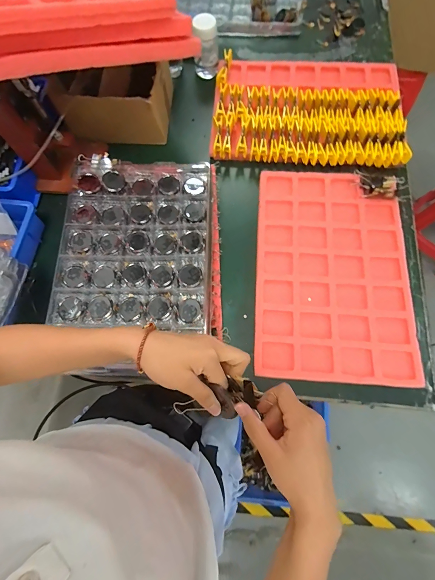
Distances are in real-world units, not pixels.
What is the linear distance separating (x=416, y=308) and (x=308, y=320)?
248mm

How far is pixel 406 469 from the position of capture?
1.28m

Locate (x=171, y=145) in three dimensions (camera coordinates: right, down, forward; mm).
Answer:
(-129, -404, 813)

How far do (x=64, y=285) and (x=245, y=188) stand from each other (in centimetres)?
50.7

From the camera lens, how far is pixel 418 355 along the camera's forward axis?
1.928ft

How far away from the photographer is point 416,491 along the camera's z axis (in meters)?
1.22

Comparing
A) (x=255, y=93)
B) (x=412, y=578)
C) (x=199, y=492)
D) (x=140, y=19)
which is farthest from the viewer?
(x=412, y=578)

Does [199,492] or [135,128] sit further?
[135,128]

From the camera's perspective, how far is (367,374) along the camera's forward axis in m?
0.58

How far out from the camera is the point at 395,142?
0.71m

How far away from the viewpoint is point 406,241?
70.3cm

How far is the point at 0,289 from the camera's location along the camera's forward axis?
47.5 centimetres

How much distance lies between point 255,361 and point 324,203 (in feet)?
1.38

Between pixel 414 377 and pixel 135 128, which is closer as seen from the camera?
pixel 414 377

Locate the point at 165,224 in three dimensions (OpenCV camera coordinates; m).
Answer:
(-0.109, -0.138, 0.614)

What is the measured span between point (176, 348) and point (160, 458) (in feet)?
0.68

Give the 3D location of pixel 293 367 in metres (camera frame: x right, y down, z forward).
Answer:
(0.154, 0.157, 0.590)

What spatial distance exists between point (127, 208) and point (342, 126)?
1.881 feet

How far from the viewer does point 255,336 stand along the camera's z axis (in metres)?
0.61

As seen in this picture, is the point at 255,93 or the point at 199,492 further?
the point at 255,93

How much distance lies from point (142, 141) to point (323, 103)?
48.1 centimetres

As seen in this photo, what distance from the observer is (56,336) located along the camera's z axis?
318 mm

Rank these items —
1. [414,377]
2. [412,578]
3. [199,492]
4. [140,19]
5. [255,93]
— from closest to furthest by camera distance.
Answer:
[199,492] < [140,19] < [414,377] < [255,93] < [412,578]
